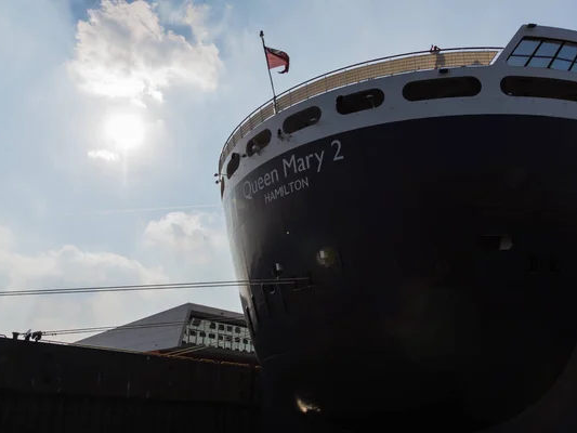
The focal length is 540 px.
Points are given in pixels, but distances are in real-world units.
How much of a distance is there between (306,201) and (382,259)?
2.23 m

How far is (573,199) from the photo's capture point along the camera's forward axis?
11.3 m

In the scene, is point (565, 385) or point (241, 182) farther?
point (241, 182)

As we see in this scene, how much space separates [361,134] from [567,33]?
5.31 meters

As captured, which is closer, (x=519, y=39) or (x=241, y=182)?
(x=519, y=39)

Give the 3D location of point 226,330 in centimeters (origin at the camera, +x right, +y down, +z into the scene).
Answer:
(-387, 716, 3386)

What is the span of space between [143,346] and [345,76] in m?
24.6

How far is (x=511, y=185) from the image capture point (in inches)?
438

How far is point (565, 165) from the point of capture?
1135 centimetres

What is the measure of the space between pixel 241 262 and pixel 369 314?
181 inches

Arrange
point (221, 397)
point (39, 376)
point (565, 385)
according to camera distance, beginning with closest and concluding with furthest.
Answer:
point (565, 385) → point (39, 376) → point (221, 397)

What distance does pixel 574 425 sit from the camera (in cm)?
1135

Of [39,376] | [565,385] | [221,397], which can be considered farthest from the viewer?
[221,397]

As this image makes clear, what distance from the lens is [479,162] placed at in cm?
1113

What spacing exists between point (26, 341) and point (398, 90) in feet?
36.7

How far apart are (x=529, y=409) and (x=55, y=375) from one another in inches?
456

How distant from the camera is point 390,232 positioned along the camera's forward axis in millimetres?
11305

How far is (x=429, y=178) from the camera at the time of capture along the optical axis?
36.9 feet

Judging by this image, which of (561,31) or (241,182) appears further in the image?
(241,182)

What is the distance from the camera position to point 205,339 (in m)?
31.8

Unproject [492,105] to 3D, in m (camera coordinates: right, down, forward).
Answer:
(4.25, -2.32, 11.40)

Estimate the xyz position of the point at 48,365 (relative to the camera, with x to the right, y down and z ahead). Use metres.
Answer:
(-6.37, 3.95, 14.21)

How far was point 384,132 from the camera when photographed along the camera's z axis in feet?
38.4
